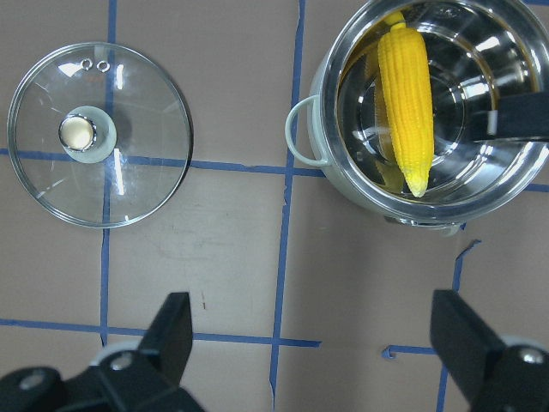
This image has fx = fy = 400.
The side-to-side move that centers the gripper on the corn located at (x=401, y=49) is 11 centimetres to the right.
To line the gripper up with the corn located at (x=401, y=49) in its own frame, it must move 14 centimetres up.
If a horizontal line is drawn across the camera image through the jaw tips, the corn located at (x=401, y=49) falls above it.
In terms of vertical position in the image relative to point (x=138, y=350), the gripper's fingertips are further up.
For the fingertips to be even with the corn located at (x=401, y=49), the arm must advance 31 centimetres.
